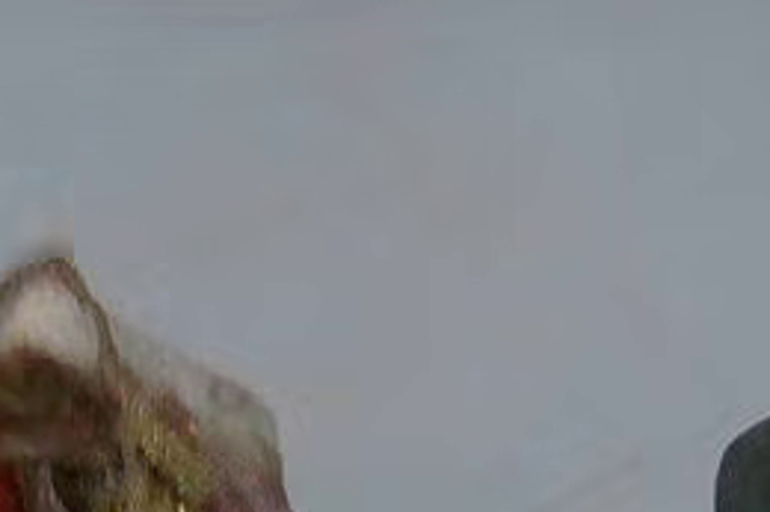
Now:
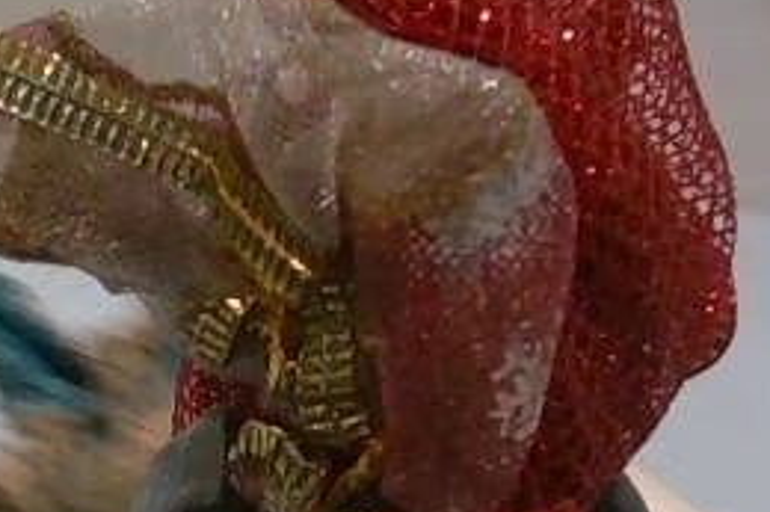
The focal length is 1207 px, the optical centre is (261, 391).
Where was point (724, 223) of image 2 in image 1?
moved
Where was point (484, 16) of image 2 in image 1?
moved
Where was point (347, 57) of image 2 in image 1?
moved
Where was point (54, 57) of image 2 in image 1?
moved
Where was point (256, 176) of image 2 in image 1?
moved
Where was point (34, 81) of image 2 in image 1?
moved
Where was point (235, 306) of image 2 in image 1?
moved
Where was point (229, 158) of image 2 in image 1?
moved
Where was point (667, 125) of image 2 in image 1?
moved
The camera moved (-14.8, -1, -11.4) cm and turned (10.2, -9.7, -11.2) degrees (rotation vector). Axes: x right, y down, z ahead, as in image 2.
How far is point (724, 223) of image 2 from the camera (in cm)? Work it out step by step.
In image 1: it moved, so can't triangulate
Estimated depth ≈ 6.8 cm
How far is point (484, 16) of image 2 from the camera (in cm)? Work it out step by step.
In image 1: it moved, so can't triangulate
Estimated depth ≈ 7.0 cm
